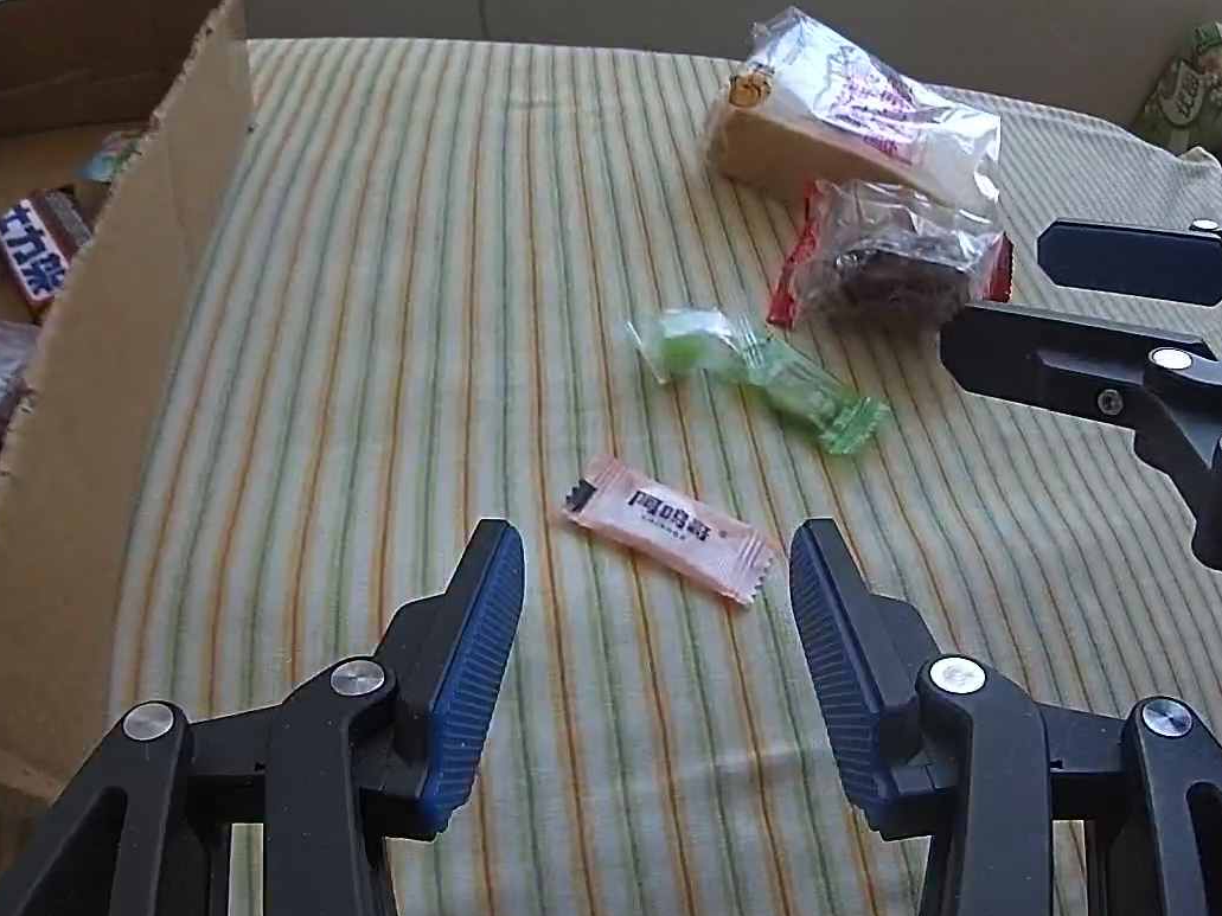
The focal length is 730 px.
When the dark cake packet at <890, 263> and the pink wrapper at <673, 531> are slid together sideways, which edge of the dark cake packet at <890, 263> makes contact, right or left?
Answer:
Left
When the pink wrapper at <673, 531> is pulled away from the dark cake packet at <890, 263>, which side of the pink wrapper at <673, 531> goes last, right or left?
Answer:
Right
Pulling the cardboard box at <76, 319> toward the side edge of the photo it's closest to: right or left?
Answer:
Left
